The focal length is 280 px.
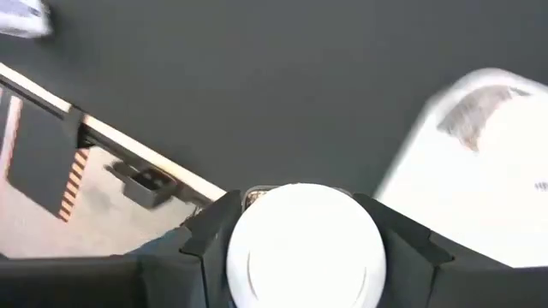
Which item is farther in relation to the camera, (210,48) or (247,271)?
(210,48)

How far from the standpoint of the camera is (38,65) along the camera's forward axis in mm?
385

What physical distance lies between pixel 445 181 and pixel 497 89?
0.098 metres

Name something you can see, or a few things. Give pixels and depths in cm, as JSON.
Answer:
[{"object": "white-lidded jar", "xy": [306, 242], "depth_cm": 8.2}]

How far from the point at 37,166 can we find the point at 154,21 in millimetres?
1719

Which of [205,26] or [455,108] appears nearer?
[455,108]

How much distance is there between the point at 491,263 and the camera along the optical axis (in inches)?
2.37

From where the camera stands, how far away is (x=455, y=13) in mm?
255

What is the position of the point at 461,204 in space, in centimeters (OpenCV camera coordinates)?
(18.8, 4.9, 27.8)

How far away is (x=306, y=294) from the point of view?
78mm

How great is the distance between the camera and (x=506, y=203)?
26.7 cm

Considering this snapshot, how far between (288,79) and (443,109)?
15.8 centimetres

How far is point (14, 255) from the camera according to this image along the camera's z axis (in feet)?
5.718

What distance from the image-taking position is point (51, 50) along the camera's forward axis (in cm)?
37.4

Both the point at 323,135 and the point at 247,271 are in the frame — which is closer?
the point at 247,271

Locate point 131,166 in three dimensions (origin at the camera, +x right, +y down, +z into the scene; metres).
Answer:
(-0.189, 0.014, 0.365)

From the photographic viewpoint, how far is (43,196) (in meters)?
1.580

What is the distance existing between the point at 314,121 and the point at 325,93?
0.032 metres
